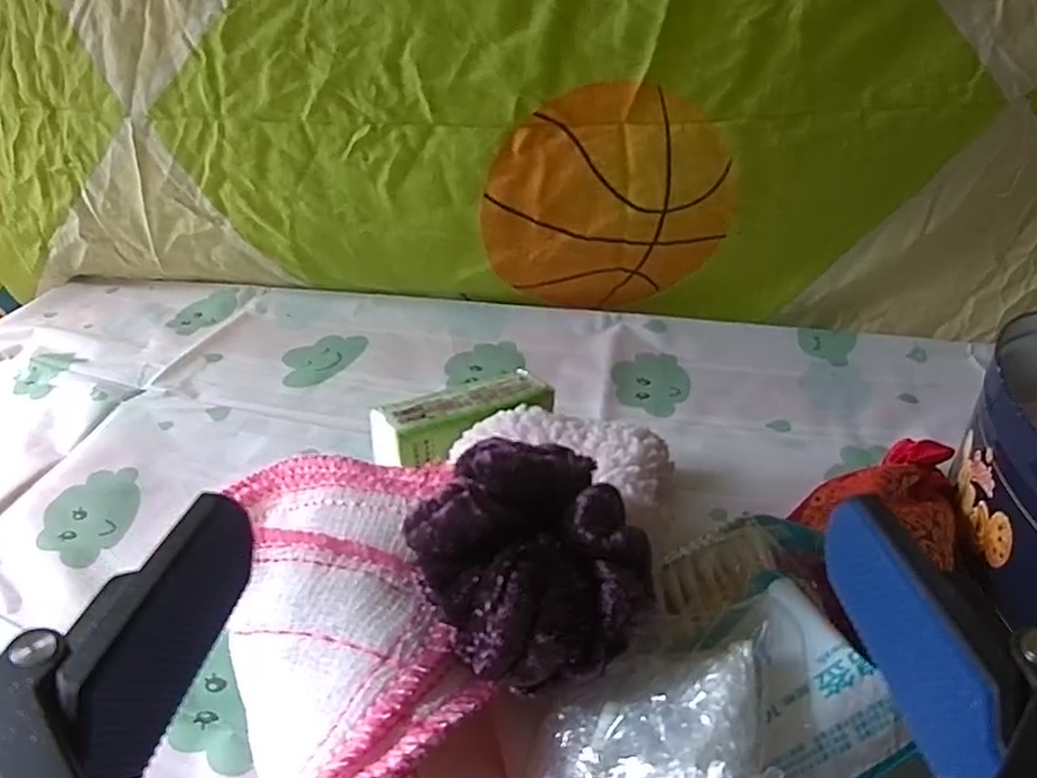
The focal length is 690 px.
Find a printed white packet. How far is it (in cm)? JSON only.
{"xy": [828, 682], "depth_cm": 12.9}
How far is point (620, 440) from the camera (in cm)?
21.4
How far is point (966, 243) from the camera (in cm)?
39.3
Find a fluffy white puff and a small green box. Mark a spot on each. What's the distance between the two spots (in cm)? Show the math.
Fluffy white puff: pixel (615, 440), depth ≈ 21.4 cm
Small green box: pixel (462, 413), depth ≈ 24.6 cm
Gap across the image ≈ 5.2 cm
Depth gap = 24.6 - 21.4 = 3.2 cm
Distance = √(gap across the image² + depth gap²) = √(5.2² + 3.2²) = 6.1 cm
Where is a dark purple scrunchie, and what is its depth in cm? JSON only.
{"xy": [529, 569], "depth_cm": 14.0}
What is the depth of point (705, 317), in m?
0.440
